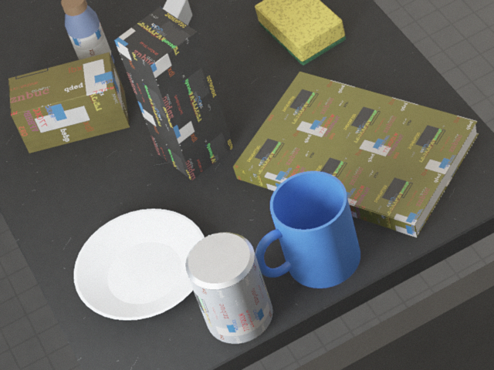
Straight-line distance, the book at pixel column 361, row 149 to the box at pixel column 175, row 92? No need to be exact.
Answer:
0.2 metres
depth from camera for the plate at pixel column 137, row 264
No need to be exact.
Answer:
1.7 metres
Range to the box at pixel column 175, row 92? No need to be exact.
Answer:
1.7 metres
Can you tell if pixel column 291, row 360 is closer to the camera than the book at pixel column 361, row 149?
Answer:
Nope
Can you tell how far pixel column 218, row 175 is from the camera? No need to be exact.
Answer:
1.8 metres
